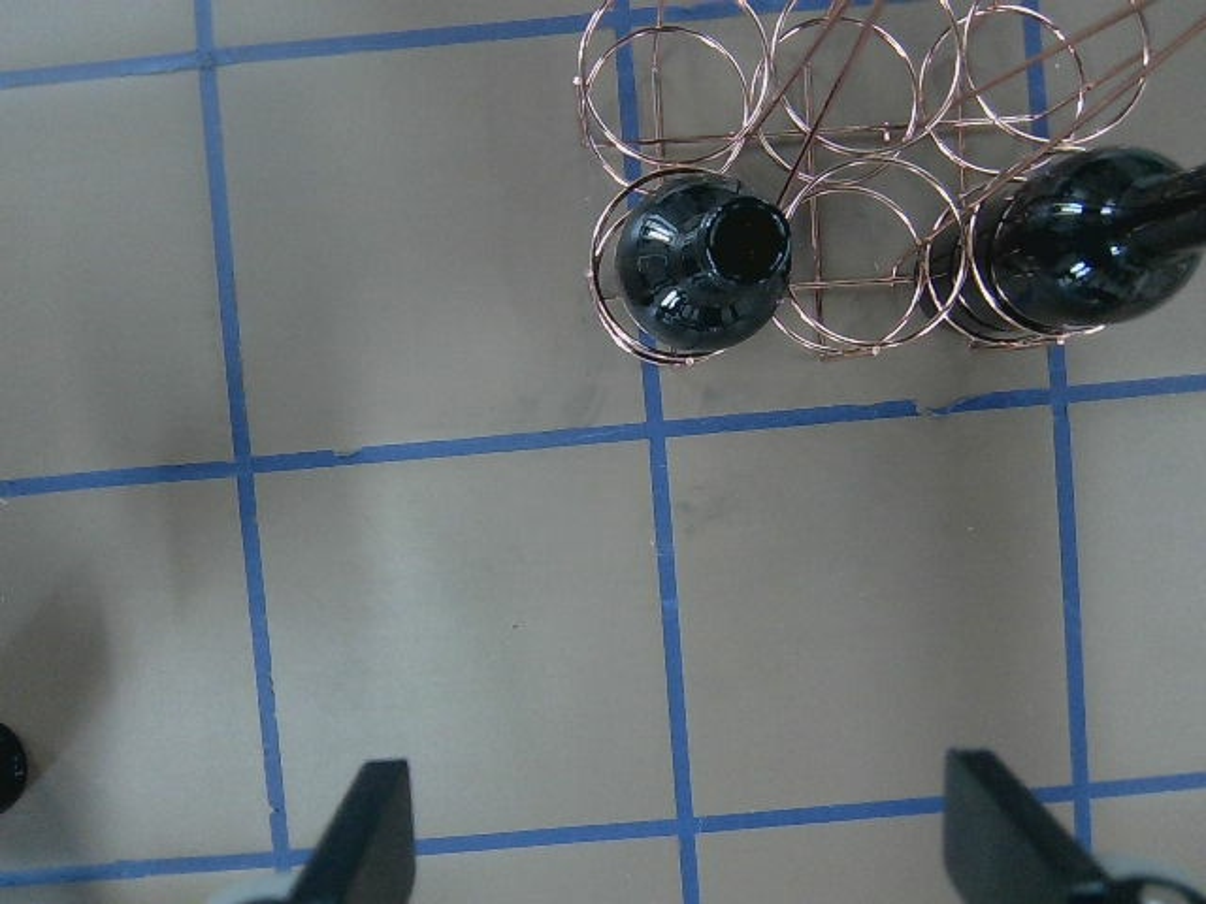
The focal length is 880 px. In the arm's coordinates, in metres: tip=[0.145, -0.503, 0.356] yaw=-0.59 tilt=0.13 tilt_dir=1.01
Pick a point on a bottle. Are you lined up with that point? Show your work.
Bottle: pixel (705, 245)
Where the gripper would land: (633, 559)
Offset right in the image ≈ 0.019 m
Offset up in the image ≈ 0.121 m
Image right, in the arm's axes = (cos(yaw), sin(yaw)) = (cos(-0.59), sin(-0.59)) = (0.831, -0.556)
Image up, in the arm's axes = (-sin(yaw), cos(yaw)) = (0.556, 0.831)
Move = offset right × image right + offset up × image up = 0.019 × (0.831, -0.556) + 0.121 × (0.556, 0.831) = (0.083, 0.090) m
Goal = tip + move = (0.145, -0.503) + (0.083, 0.090) = (0.228, -0.413) m
Length of the move = √(0.083² + 0.090²) = 0.122 m
Lined up (within 0.02 m)? 0.122 ≥ 0.02, so no
